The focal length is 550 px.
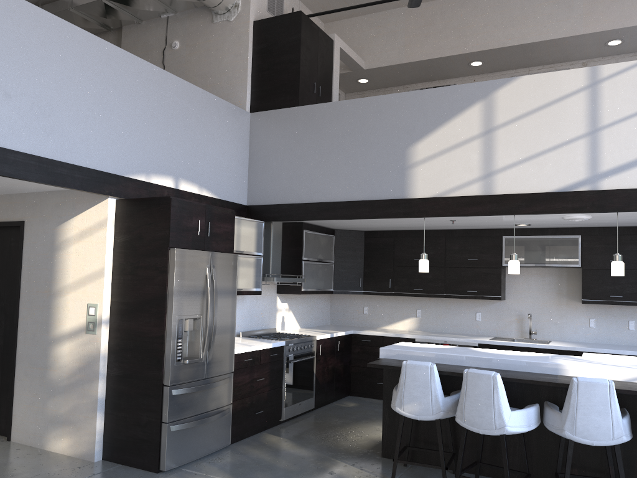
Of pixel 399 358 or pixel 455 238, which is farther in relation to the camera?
pixel 455 238

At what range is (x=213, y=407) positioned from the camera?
15.8ft

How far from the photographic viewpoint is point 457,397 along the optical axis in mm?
4358

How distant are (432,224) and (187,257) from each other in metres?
3.40

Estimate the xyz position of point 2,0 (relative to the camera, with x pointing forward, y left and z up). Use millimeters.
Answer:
(3831, 2192, 1712)

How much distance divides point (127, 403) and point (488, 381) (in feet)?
9.33

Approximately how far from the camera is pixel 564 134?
492cm

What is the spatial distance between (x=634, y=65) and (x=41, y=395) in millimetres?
5884

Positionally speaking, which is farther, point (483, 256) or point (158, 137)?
point (483, 256)

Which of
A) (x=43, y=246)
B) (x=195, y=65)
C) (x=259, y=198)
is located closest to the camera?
(x=43, y=246)

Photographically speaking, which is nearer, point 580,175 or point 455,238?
point 580,175

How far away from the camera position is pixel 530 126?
5.05 meters

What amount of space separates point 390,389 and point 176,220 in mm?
2365

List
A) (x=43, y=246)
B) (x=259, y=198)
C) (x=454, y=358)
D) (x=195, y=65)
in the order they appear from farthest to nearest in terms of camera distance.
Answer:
1. (x=195, y=65)
2. (x=259, y=198)
3. (x=43, y=246)
4. (x=454, y=358)

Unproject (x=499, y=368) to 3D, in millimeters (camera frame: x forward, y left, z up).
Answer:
(4485, -1469, -980)

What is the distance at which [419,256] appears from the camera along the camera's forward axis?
24.6ft

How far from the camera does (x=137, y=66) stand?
4934 mm

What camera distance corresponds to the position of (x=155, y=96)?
5.13 m

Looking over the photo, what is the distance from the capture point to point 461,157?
5.32 metres

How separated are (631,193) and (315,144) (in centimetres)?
311

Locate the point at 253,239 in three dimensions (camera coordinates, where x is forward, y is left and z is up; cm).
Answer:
(595, 70, 8)

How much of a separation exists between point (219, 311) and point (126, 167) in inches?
59.2

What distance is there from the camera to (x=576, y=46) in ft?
23.0
